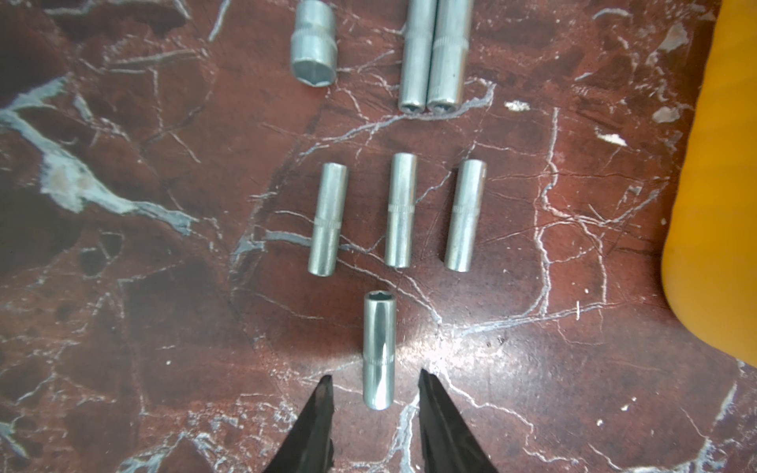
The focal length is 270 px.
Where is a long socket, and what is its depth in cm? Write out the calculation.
Pixel: (379, 351)
Endpoints: (363, 350), (395, 351)
Apparent span = sqrt((395 - 363)**2 + (351 - 350)**2) = 32 px
Actual span ~ 1.4 cm
Depth = focal length * actual span / apparent span = 270 * 1.4 / 32 = 11.8 cm
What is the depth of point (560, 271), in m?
0.132
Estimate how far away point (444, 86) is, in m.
0.107
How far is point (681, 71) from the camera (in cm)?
12.5
